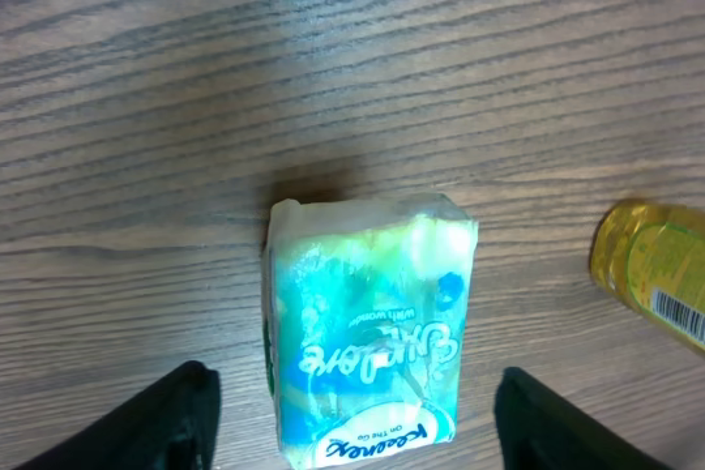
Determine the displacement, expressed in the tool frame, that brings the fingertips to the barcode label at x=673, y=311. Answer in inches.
Move the gripper 6.2 in right, 2.0 in down and 3.8 in forward.
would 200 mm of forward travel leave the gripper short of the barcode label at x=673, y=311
no
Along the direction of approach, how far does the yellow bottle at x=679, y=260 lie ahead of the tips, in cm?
That'd be 10.6 cm.
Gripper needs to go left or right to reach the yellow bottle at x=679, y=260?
Right, as far as I can tell.
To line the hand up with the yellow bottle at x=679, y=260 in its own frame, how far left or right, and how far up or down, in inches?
It's 6.2 in right and 1.1 in down.
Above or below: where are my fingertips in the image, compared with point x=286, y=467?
The fingertips appear above point x=286, y=467 in the image.
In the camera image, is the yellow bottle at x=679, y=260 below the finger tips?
No.
